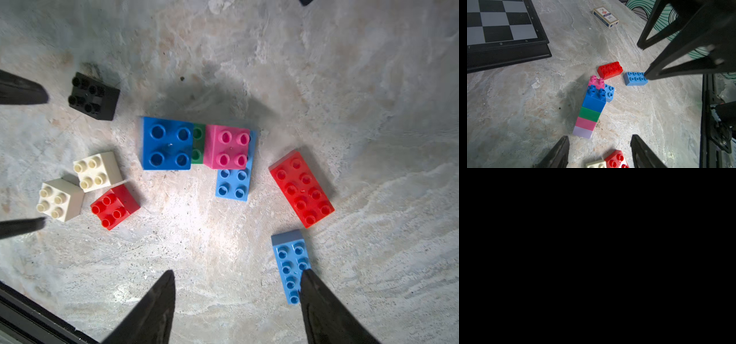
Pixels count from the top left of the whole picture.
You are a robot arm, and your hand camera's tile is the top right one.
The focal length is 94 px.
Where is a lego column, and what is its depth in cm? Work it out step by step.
Location: (590, 112)
Endpoints: (582, 104), (602, 110)
Apparent size = √((602 − 582)² + (110 − 104)²) = 21 px
Real size ≈ 3.1 cm
Distance = focal length × real size / apparent size = 94 × 3.1 / 21 = 13.9 cm
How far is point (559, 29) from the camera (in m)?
0.286
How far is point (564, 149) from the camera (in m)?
0.084
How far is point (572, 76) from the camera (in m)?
0.229
